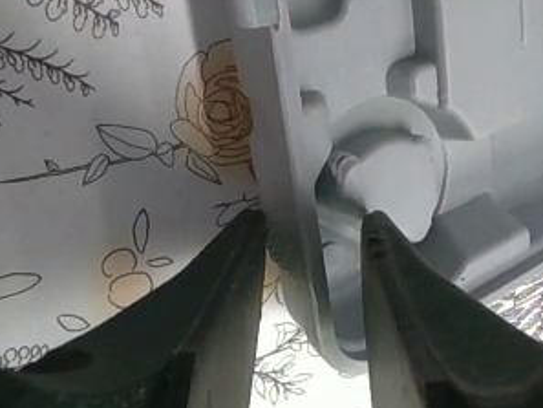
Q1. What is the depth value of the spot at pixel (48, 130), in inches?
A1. 4.9

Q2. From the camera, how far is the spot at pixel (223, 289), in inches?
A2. 4.0

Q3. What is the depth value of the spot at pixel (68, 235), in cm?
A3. 13.3

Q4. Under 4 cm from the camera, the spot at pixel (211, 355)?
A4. No

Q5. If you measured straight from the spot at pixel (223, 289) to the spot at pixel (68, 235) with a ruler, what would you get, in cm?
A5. 4.4

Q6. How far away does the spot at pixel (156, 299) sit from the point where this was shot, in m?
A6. 0.099

